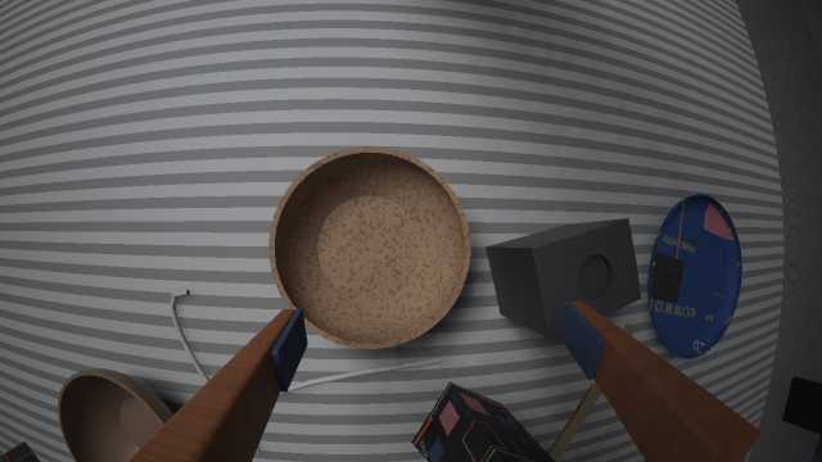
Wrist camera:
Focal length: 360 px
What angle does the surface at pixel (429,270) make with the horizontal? 41 degrees.
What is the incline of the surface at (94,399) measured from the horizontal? 43 degrees.
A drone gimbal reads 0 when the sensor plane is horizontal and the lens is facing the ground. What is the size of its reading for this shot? 8 degrees.
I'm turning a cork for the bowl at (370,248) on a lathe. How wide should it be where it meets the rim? 0.10 meters.
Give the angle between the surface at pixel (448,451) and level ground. 90 degrees.
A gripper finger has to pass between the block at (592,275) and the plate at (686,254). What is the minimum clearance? 0.06 meters.
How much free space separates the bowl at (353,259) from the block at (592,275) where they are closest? 0.02 meters.
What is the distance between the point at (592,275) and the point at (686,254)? 0.17 meters.
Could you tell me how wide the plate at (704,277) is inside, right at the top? 0.14 meters.
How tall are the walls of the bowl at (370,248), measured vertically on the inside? 0.03 meters.
